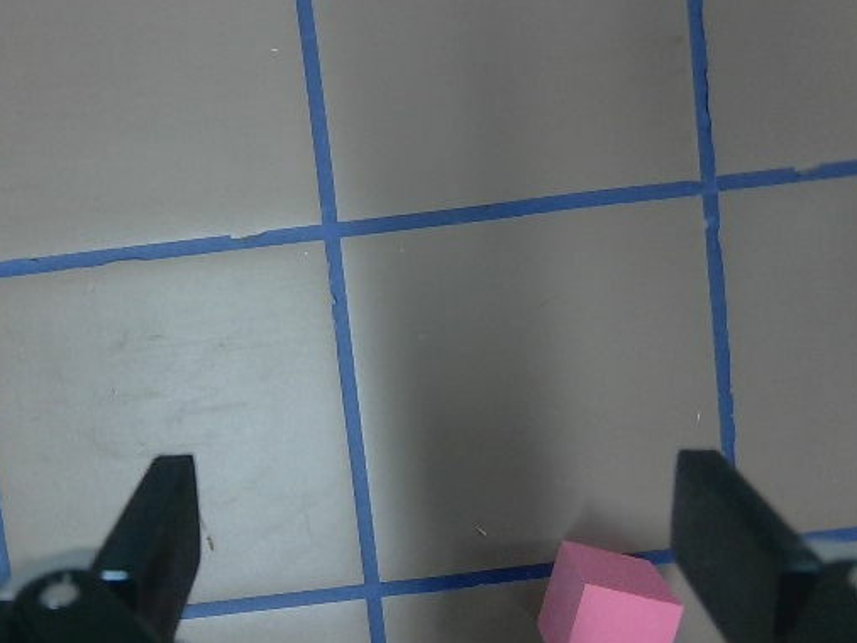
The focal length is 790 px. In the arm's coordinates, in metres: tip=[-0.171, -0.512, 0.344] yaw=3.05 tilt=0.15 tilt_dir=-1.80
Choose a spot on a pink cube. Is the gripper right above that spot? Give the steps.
Pink cube: at (610, 610)
Where the gripper would land: (398, 304)
Gap right in the image ~ 0.118 m
Gap up in the image ~ -0.172 m
Image right, in the arm's axes = (cos(yaw), sin(yaw)) = (cos(3.05), sin(3.05)) = (-0.996, 0.091)
Image up, in the arm's axes = (-sin(yaw), cos(yaw)) = (-0.091, -0.996)
Move = gap right * image right + gap up * image up = 0.118 * (-0.996, 0.091) + (-0.172) * (-0.091, -0.996) = (-0.102, 0.182) m
Goal = tip + move = (-0.171, -0.512) + (-0.102, 0.182) = (-0.273, -0.330) m
Length of the move = sqrt((-0.102)**2 + 0.182**2) = 0.209 m
Lined up (within 0.02 m)? 0.209 >= 0.02, so no
